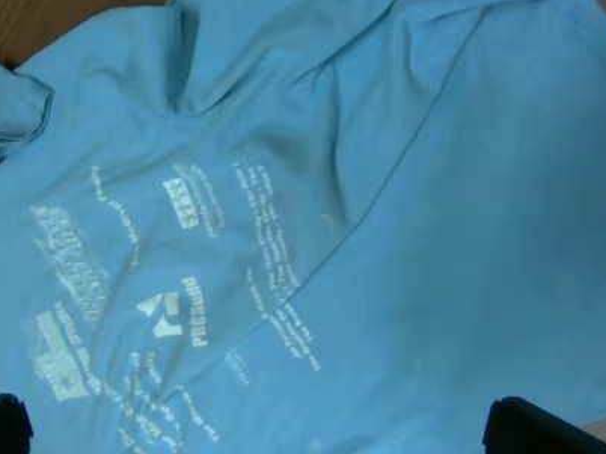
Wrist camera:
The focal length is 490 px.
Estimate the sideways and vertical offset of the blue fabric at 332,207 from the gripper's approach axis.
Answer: 1.9 in right; 1.7 in down
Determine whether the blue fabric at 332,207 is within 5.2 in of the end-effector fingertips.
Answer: no
